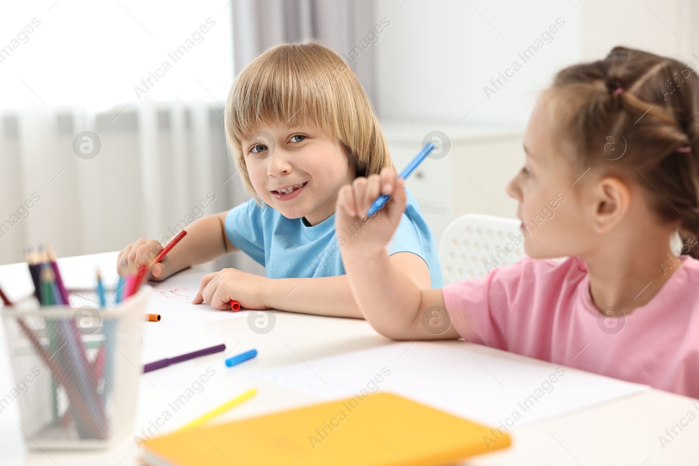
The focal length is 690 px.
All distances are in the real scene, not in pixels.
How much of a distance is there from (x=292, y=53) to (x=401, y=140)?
3.81ft

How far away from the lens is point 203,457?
46 cm

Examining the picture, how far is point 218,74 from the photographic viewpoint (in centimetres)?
253

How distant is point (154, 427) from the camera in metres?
0.56

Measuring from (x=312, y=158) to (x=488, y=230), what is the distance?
0.36m

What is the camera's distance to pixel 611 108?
69 centimetres

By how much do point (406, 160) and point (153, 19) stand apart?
99 centimetres

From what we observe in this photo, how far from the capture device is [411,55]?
9.04ft

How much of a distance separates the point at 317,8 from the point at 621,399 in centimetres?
237

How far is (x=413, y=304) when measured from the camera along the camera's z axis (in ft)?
2.65

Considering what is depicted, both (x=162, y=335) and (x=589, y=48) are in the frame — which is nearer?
(x=162, y=335)

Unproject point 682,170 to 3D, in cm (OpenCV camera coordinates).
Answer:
(33, -6, 69)

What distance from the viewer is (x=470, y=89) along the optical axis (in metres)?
2.50

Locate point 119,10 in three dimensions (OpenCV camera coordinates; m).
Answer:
(-0.76, -0.74, 2.29)

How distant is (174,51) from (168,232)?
0.64 metres

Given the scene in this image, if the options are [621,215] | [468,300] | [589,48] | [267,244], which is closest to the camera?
[621,215]

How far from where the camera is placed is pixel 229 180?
2641 mm

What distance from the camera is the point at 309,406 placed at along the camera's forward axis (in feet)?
1.81

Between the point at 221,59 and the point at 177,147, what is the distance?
36 centimetres

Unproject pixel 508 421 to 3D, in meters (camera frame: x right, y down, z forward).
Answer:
(0.13, 0.15, 0.56)

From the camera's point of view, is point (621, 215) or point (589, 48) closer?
point (621, 215)

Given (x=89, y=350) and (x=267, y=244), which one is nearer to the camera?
(x=89, y=350)

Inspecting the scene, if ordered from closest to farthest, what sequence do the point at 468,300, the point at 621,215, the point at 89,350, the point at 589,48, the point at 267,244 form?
the point at 89,350 → the point at 621,215 → the point at 468,300 → the point at 267,244 → the point at 589,48
